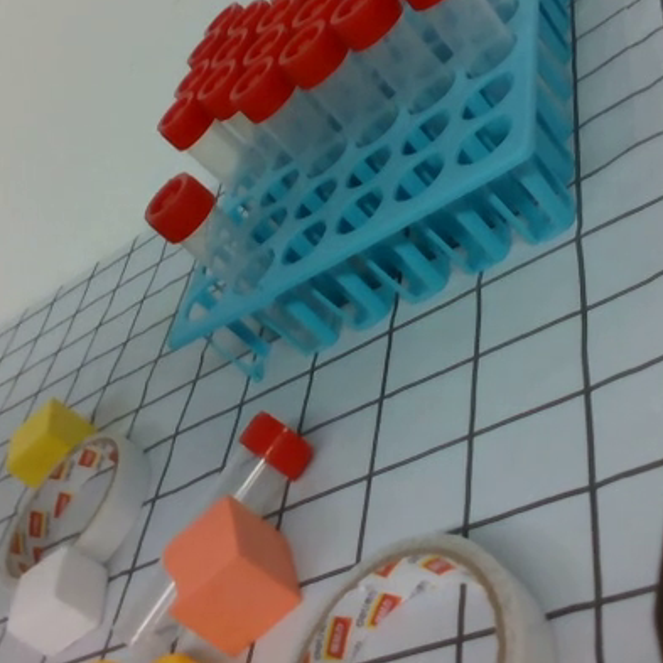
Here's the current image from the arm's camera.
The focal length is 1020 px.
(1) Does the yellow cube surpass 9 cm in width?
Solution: Nope
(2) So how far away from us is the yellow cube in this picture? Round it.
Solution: 56 cm
